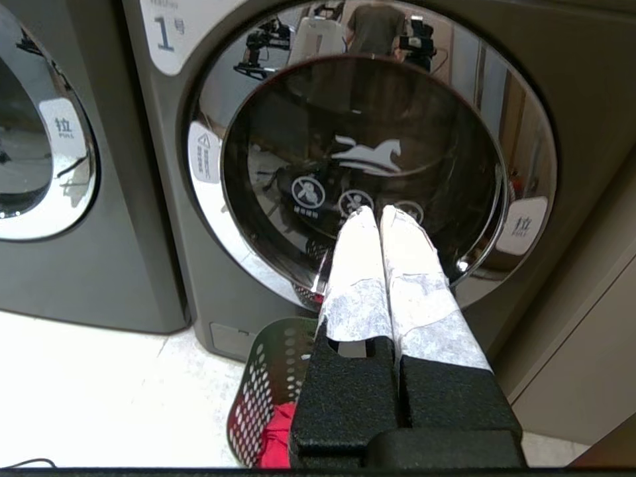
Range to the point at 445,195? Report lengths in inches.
The estimated depth of the point at 445,195 from the camera is 23.8 inches.
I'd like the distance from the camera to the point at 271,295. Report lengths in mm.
The range from the camera to the point at 271,295 is 839 millimetres.
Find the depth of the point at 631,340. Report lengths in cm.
The distance from the camera to the point at 631,340 is 69.7 centimetres.
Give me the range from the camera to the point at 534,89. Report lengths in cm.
The camera sees the point at 534,89 at a depth of 48.3 centimetres.
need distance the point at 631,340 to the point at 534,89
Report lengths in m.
The point at 631,340 and the point at 534,89 are 0.493 metres apart.
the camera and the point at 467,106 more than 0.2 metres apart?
yep
